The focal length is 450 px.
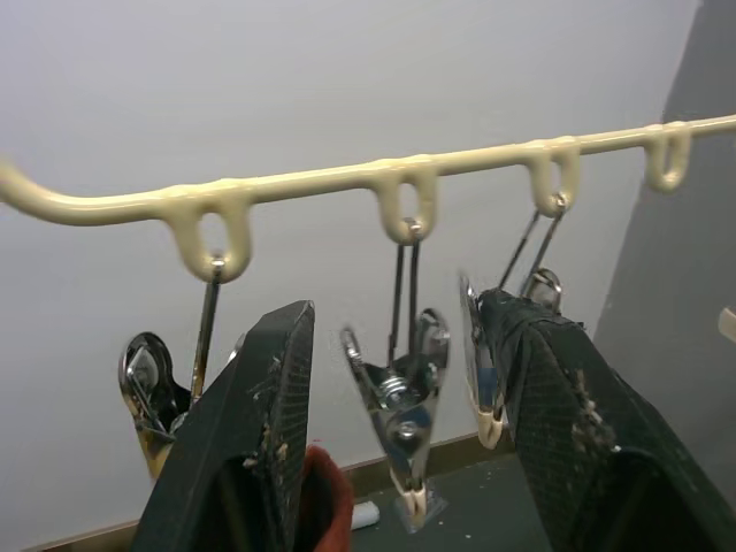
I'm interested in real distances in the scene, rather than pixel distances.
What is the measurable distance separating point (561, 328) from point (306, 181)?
0.312 feet

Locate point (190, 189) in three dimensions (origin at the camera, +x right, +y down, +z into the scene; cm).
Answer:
(-5.1, -2.4, 13.1)

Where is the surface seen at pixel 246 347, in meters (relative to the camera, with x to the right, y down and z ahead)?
(-0.021, 0.013, 0.077)

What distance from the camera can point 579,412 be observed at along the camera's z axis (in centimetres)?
6.4

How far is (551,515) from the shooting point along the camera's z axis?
72 mm

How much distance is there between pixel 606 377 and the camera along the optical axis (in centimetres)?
6.7

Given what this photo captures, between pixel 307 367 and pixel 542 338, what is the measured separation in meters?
0.04

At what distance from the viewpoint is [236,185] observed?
0.449ft

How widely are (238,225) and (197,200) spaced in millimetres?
15

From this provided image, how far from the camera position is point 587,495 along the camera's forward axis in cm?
6.3

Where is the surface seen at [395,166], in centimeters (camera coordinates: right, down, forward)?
(0.9, -3.6, 15.2)

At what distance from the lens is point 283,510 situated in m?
0.07

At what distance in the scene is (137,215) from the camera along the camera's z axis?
12.7 centimetres

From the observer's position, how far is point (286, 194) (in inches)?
5.74

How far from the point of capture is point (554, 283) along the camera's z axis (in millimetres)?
211
